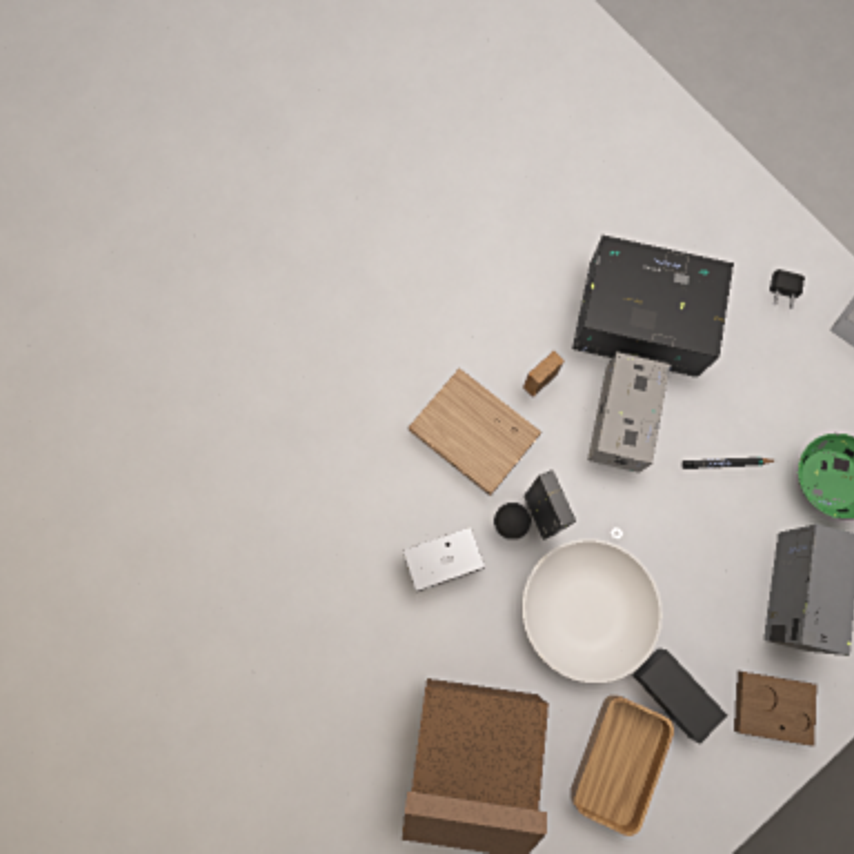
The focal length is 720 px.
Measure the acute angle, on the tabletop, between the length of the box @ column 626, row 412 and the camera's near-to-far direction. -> around 18°
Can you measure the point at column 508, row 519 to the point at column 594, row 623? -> around 14.5 centimetres
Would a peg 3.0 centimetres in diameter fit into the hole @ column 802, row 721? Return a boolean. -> false
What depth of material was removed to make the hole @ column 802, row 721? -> around 0.6 centimetres
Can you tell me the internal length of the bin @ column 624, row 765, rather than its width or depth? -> around 11.0 centimetres
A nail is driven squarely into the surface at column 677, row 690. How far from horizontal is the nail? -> around 90°
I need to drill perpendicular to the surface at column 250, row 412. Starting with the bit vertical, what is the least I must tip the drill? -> around 0°
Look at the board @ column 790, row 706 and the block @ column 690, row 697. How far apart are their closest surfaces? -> around 2.0 centimetres
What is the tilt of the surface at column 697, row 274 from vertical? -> around 90°
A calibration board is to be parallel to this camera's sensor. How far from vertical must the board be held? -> around 76°
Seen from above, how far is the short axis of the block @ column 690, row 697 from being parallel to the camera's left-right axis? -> around 38°
